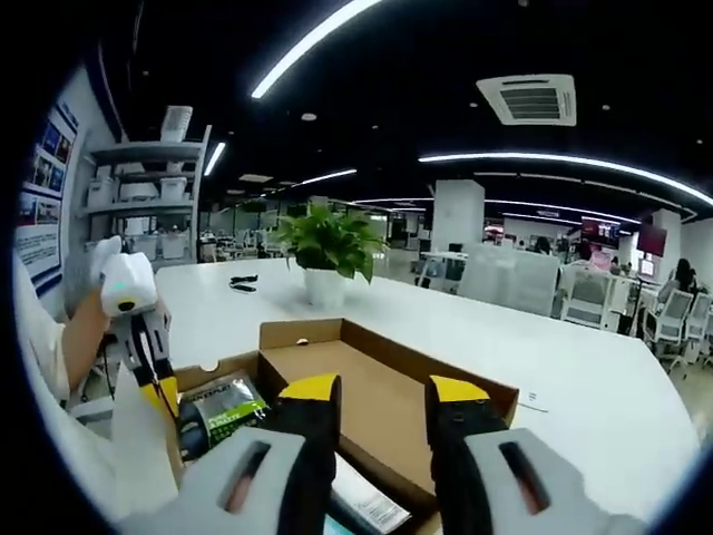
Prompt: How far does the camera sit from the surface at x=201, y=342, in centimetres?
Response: Around 41.1 cm

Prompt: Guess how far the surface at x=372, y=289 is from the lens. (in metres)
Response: Around 1.056 m

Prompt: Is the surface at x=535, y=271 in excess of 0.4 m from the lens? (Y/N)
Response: Y

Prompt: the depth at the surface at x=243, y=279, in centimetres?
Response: Around 96.4 cm

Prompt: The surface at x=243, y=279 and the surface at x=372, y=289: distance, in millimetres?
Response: Around 608 mm

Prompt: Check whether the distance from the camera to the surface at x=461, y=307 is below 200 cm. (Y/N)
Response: Y

